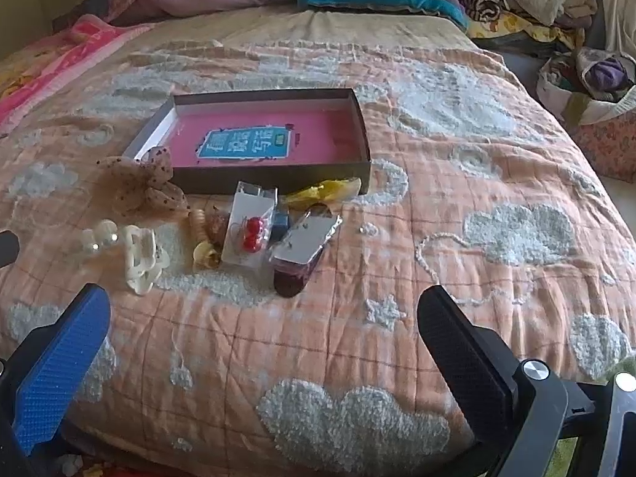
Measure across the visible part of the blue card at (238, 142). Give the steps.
Physical span ≈ 12.6 cm
Edges: (201, 144), (289, 141)
Span in pixels = sqrt((289 - 201)^2 + (144 - 141)^2) = 88 px
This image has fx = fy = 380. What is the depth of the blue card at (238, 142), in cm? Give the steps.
Depth = focal length * physical span / span in pixels = 380 * 12.6 / 88 = 54.4 cm
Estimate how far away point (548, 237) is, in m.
0.333
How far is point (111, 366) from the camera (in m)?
0.291
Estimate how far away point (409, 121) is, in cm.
54.8
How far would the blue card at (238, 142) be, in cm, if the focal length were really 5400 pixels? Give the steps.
Depth = focal length * physical span / span in pixels = 5400 * 12.6 / 88 = 773.2 cm
